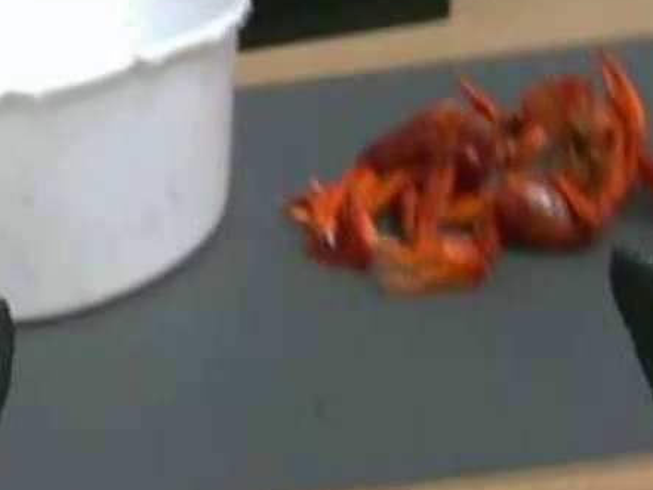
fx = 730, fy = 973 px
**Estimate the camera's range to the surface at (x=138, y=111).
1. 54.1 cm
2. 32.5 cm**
2

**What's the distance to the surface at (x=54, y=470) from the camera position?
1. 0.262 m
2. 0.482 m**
1

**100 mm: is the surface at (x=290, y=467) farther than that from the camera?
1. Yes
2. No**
1

